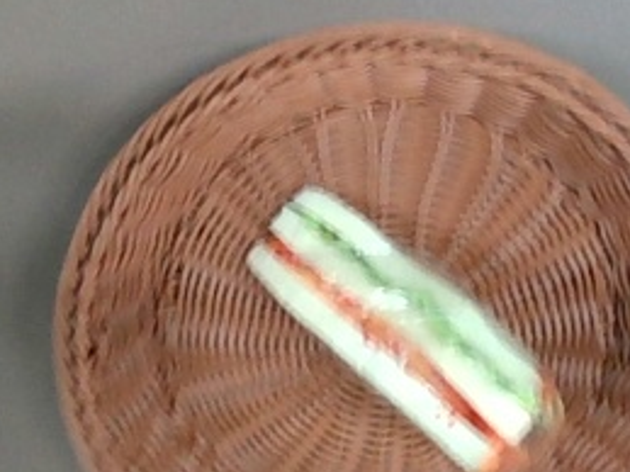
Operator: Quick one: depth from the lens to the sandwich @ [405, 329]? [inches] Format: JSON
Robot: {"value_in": 14.7}
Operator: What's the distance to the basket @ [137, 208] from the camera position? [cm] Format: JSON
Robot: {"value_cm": 41.1}
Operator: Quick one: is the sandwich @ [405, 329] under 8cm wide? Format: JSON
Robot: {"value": true}
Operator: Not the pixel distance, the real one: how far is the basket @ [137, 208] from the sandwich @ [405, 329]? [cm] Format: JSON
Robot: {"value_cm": 12.6}
